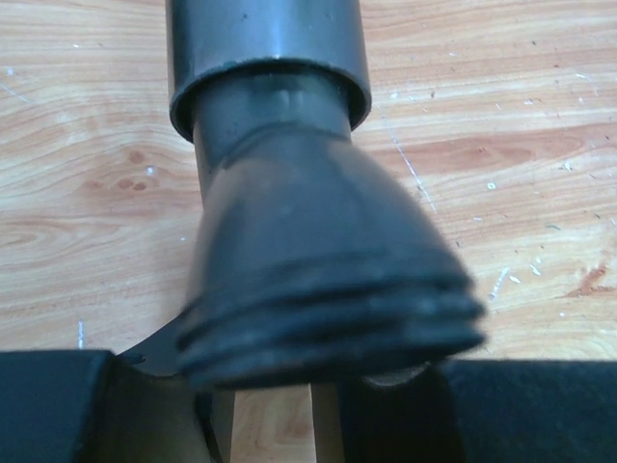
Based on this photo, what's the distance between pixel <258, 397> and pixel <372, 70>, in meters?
The straight-line distance between pixel <258, 397> and pixel <372, 70> is 0.139 meters.
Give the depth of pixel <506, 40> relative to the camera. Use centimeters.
Along the camera's viewing axis, pixel <506, 40> is 19.7 centimeters out.
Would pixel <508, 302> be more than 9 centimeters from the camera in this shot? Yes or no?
Yes.
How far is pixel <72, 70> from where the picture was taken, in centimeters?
Relative to the camera, pixel <72, 70> sits at a depth of 15.1 centimeters.
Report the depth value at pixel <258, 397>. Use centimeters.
Seen from the camera, pixel <258, 397> lies at a depth of 14.8 centimeters.
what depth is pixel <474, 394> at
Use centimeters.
The depth of pixel <474, 394> is 3.4 centimeters.
